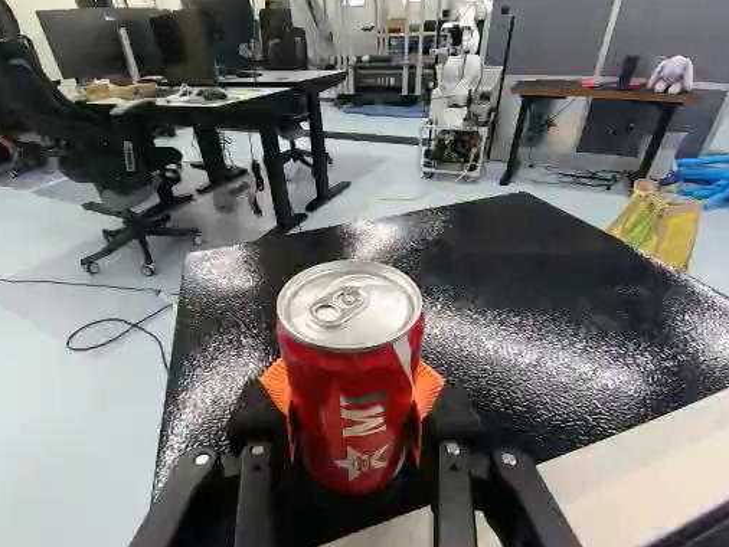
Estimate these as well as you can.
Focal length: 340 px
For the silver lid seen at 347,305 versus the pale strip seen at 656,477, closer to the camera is the silver lid.
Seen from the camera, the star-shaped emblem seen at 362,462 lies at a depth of 15.4 centimeters.
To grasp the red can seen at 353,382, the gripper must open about 4.7 centimeters.
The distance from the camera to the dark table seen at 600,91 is 218.8 centimeters.
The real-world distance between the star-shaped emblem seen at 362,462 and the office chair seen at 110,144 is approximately 189.9 centimeters.
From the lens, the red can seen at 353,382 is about 12.1 centimeters away.
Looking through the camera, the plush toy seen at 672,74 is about 201.2 centimeters away.
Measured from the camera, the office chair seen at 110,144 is 150.2 centimeters away.
